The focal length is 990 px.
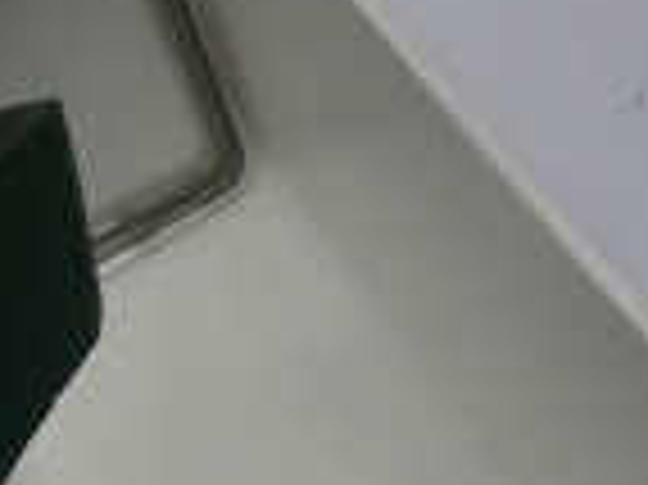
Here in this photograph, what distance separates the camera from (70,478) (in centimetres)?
22.1

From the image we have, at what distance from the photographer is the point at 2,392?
0.272 ft

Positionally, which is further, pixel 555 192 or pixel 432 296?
pixel 555 192

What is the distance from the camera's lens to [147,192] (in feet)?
0.829

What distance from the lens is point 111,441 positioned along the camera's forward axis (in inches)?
8.83

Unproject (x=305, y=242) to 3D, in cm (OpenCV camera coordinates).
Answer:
(-0.3, 0.0, 24.7)

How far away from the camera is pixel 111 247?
246 mm

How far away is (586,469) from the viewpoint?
171mm

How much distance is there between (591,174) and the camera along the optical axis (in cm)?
25.7

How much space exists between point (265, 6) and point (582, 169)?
0.099 m

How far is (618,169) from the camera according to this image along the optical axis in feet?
0.845

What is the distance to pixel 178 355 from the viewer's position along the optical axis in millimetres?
234

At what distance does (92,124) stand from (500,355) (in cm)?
11.3

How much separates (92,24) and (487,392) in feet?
0.388

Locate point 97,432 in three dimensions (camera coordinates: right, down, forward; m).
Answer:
(-0.047, 0.041, 0.226)

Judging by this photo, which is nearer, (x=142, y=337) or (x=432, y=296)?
(x=432, y=296)

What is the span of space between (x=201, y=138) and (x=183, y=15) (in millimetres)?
33

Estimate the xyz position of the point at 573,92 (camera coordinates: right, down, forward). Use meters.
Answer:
(0.071, -0.043, 0.273)

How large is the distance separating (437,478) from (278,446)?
0.115ft

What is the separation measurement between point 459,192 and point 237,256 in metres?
0.097
